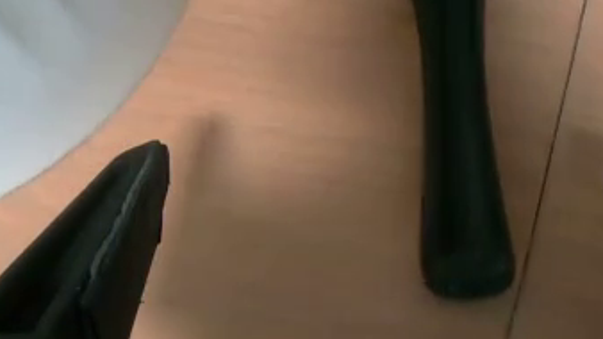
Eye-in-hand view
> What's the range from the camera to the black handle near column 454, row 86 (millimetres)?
158
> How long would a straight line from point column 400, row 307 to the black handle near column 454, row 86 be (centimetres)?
6.2
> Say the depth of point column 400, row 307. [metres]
0.151
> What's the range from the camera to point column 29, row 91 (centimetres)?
17.7
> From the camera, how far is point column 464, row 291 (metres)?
0.144
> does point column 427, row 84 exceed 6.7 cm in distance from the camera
yes
